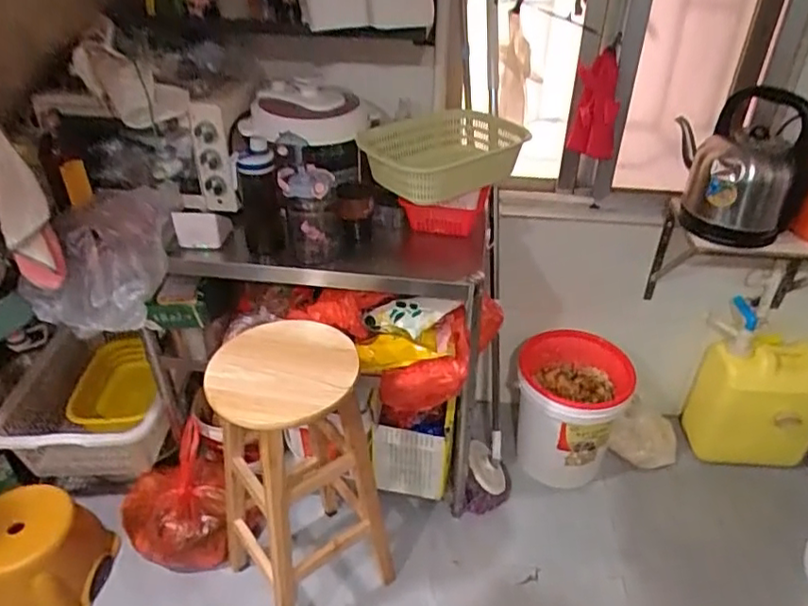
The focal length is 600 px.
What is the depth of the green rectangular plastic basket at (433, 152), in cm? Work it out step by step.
Endpoints: (370, 173), (530, 136)
True size ≈ 36.3 cm
Apparent size = sqrt((530 - 370)^2 + (173 - 136)^2) = 164 px
Distance from the camera = focal length * true size / apparent size = 600 * 36.3 / 164 = 132.8 cm
